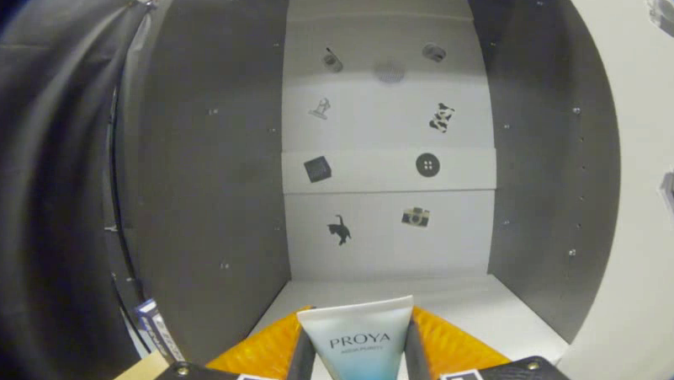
Q1. Along the viewing direction, how far away is the cabinet floor seen at x=488, y=308 (cm)?
A1. 29.7 cm

Q2. Looking at this photo, what's the depth of point x=345, y=163 (cm)?
A2. 43.8 cm

Q3. Does point x=581, y=214 lie farther from the camera than point x=332, y=73? Write 1 for yes and 0 for no.
A3. 0

